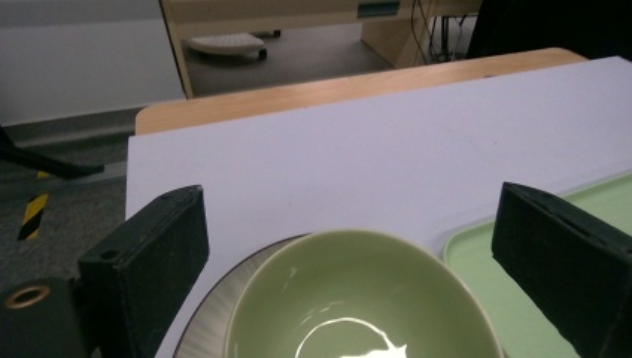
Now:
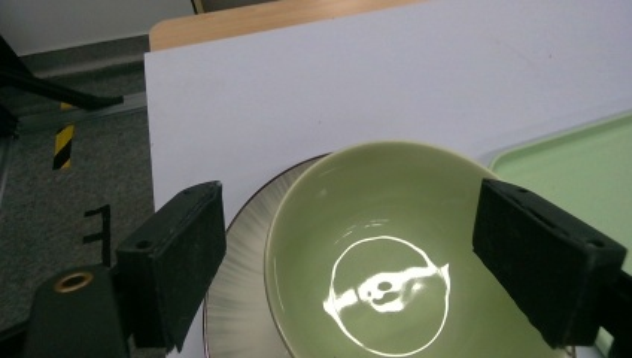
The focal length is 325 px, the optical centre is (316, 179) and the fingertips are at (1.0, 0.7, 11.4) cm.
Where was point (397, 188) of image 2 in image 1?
[356, 272]
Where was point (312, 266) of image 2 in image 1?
[276, 349]
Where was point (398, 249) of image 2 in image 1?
[360, 331]
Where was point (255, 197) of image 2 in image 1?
[223, 280]
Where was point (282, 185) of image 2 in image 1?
[250, 268]
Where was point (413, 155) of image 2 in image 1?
[369, 242]
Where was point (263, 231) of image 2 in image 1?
[227, 314]
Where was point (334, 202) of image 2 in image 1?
[299, 284]
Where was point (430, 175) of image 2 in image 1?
[384, 260]
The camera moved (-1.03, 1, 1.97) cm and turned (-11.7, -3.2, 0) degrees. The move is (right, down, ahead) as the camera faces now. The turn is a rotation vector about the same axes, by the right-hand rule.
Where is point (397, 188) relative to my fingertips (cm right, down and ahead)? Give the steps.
Same point in image 1: (356, 272)
Lens distortion: small
With the camera's turn undone = (356, 272) rotated by (11.7, 3.2, 0) degrees = (373, 204)
Parallax in x = 373 − 397 = -24 px
Pixels from centre = 373 − 316 = 57 px
Depth = (focal length × move right − pixels from centre × move ahead) ÷ parallax = (325 × (-1.03) − 57 × 1.97) ÷ (-24) = (-334.75 − 112.29) ÷ (-24) = -447.04 ÷ (-24) = 18.6 cm
Right of the camera = (x − centre x) × depth ÷ focal length = (397 − 316) × 18.6 ÷ 325 = 4.6 cm
Down from the camera = (y − centre y) × depth ÷ focal length = (188 − 179) × 18.6 ÷ 325 = 0.5 cm
From the fingertips = (right, down, depth) − fingertips = (4.6, 0.5, 18.6) − (1.0, 0.7, 11.4) = (3.6, -0.2, 7.2) cm
Between the fingers? no
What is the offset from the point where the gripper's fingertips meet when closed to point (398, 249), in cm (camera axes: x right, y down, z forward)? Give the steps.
Same point in image 1: (360, 331)
Lens distortion: small
With the camera's turn undone = (360, 331) rotated by (11.7, 3.2, 0) degrees = (375, 257)
Parallax in x = 375 − 398 = -23 px
Pixels from centre = 375 − 316 = 59 px
Depth = (focal length × move right − pixels from centre × move ahead) ÷ parallax = (325 × (-1.03) − 59 × 1.97) ÷ (-23) = (-334.75 − 116.23) ÷ (-23) = -450.98 ÷ (-23) = 19.6 cm
Right of the camera = (x − centre x) × depth ÷ focal length = (398 − 316) × 19.6 ÷ 325 = 4.9 cm
Down from the camera = (y − centre y) × depth ÷ focal length = (249 − 179) × 19.6 ÷ 325 = 4.2 cm
From the fingertips = (right, down, depth) − fingertips = (4.9, 4.2, 19.6) − (1.0, 0.7, 11.4) = (3.9, 3.5, 8.2) cm
Between the fingers? no
